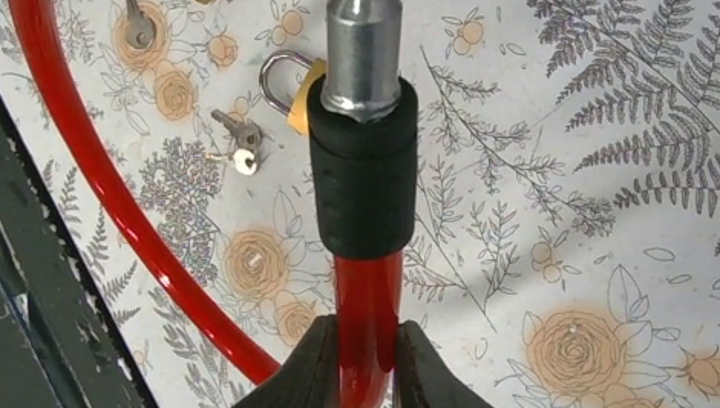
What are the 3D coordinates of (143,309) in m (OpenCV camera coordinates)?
(-0.129, 0.063, 0.395)

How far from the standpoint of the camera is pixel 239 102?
36.0 centimetres

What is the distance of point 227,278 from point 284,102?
102 millimetres

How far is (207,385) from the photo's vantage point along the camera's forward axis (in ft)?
1.239

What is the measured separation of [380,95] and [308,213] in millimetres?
252

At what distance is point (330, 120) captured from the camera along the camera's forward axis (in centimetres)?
9.9

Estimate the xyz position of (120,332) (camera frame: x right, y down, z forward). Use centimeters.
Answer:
(-14.6, 7.9, 40.3)

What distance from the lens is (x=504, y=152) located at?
304 mm

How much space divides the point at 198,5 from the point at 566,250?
233 mm

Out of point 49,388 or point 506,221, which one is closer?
point 506,221

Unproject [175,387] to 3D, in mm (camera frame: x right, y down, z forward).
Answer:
(-109, 109, 387)

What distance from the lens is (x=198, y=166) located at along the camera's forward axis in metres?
0.373

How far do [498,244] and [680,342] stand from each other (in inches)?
3.49

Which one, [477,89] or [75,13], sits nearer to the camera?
[477,89]

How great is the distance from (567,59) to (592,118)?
0.093 feet

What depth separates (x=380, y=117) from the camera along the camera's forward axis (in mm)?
100

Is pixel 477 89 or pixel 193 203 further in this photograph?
pixel 193 203

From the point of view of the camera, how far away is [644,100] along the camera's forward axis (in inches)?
11.00

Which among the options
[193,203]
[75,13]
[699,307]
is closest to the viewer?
[699,307]

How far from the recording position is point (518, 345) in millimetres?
305

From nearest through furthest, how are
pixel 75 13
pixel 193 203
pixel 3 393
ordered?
pixel 193 203
pixel 75 13
pixel 3 393

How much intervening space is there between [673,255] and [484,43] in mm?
125

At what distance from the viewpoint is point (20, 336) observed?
432 mm
